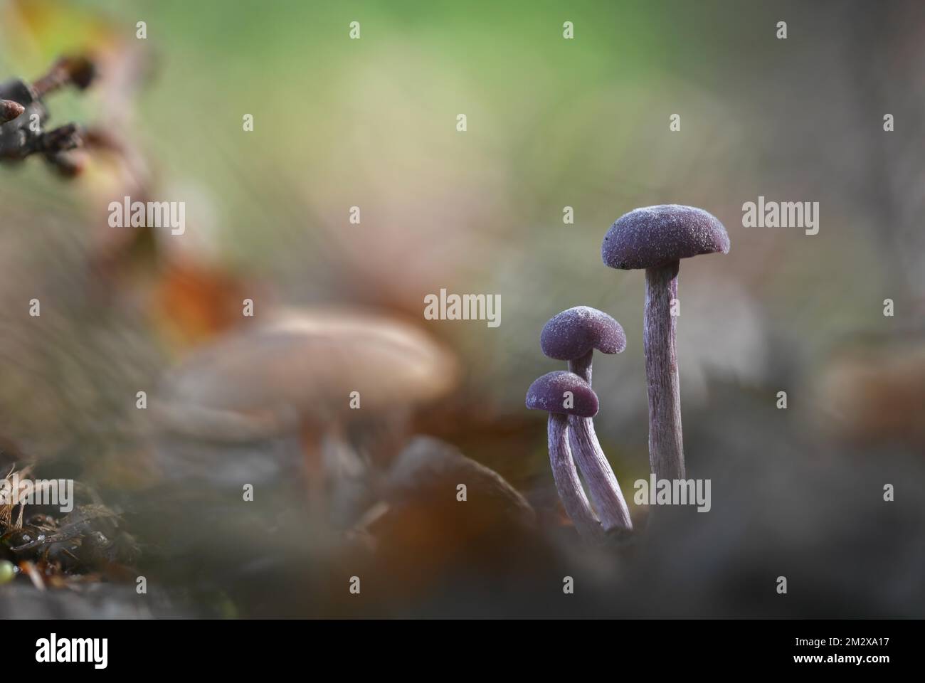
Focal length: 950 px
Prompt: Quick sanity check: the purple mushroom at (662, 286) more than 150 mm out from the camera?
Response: Yes.

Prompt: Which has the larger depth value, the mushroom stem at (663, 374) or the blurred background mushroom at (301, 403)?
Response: The blurred background mushroom.

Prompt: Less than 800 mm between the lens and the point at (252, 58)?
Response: Yes.

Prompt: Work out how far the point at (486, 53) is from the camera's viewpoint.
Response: Approximately 341 mm.

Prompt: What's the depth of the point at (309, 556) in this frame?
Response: Approximately 224 mm.

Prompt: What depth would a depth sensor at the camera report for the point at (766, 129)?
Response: Approximately 316 mm.

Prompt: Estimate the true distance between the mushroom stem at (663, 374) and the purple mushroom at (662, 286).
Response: Approximately 19 mm.

